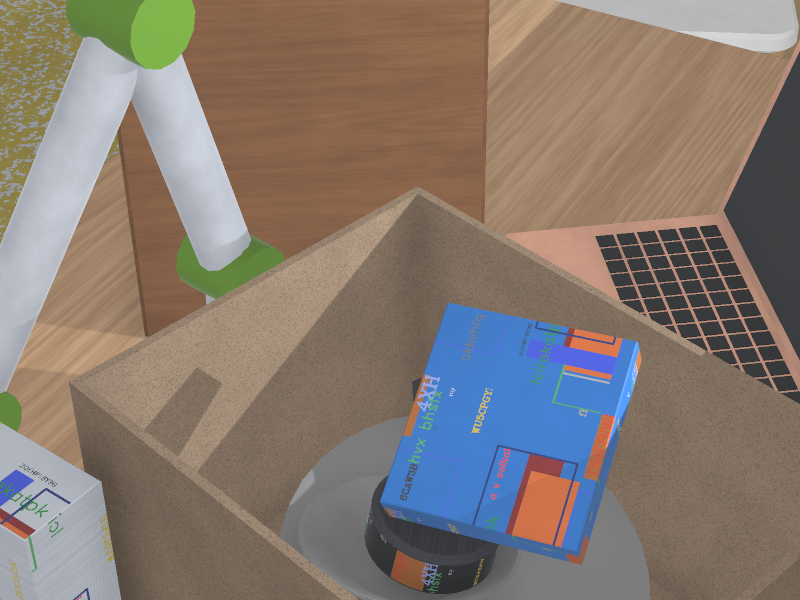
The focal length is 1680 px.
Which object lies further away from the lens, pixel (349, 148) or pixel (174, 388)? Answer in JSON.
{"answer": "pixel (349, 148)"}
Depth of the box at (513, 432) from the viewer (mm)? Answer in JSON.
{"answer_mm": 1012}
Tell me how far into the scene pixel (629, 430) sits, measured from the camera. (Unit: mm) Answer in JSON.
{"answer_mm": 1130}
In the actual world, pixel (623, 568) is how far from the box at (513, 432) (mm)? Answer in JSON.
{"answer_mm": 155}
What depth would a depth sensor at the camera report for pixel (623, 568) (mm)? Answer in JSON.
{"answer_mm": 1105}
Pixel (118, 209) vs pixel (208, 295): is the first one farther from the camera? Answer in JSON.
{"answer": true}
Taking 1000 mm as the threshold, is pixel (762, 31) beyond it from the camera? Answer in JSON.
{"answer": true}
